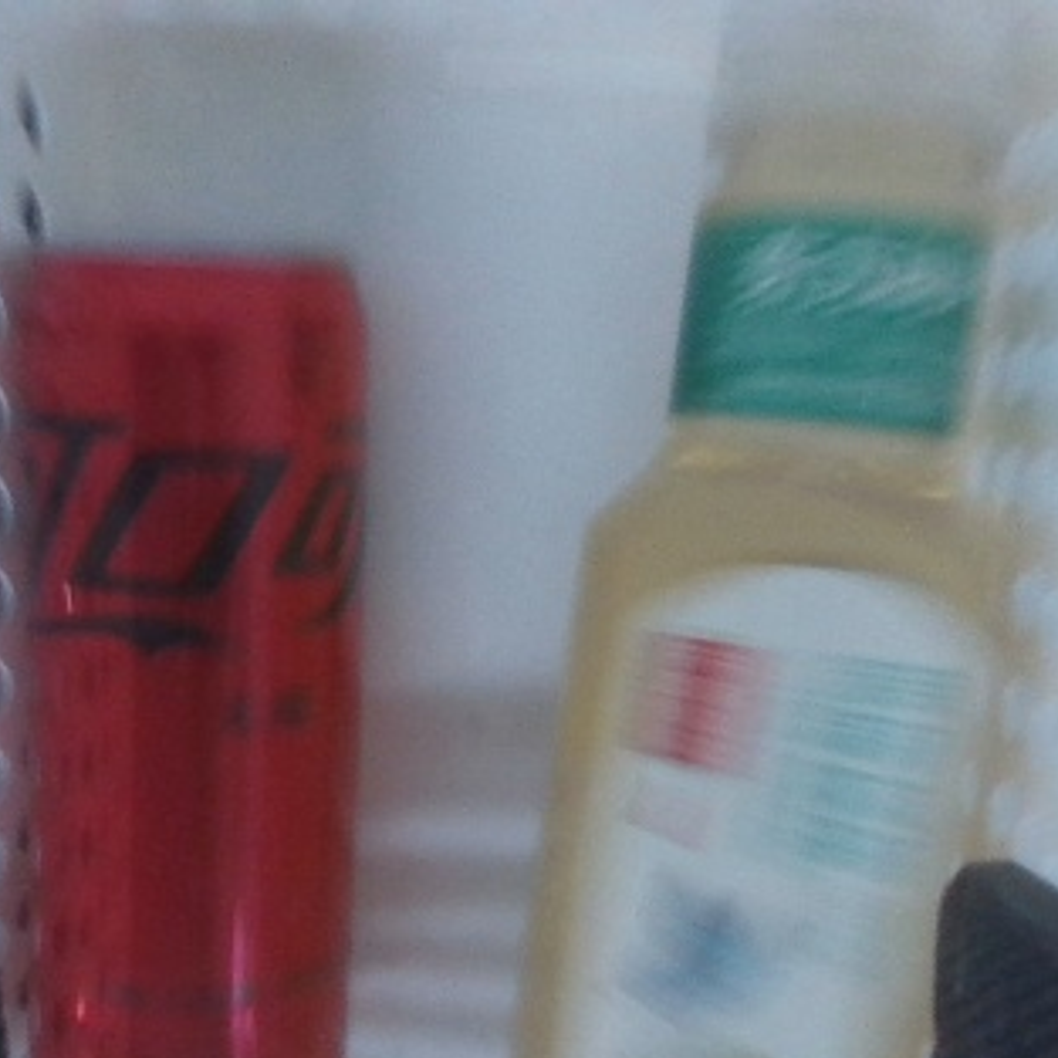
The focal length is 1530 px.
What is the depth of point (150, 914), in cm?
23.3
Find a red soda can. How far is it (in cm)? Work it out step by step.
Pixel: (184, 691)
Edge pixels: (35, 696), (356, 696)
Apparent span = 356 - 35 = 321 px
Real span ≈ 5.0 cm
Distance from the camera = focal length · real span / apparent span = 1530 · 5.0 / 321 = 23.8 cm
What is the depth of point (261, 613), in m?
0.230
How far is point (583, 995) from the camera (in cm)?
20.0
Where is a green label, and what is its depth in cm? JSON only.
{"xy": [829, 322], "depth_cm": 20.1}
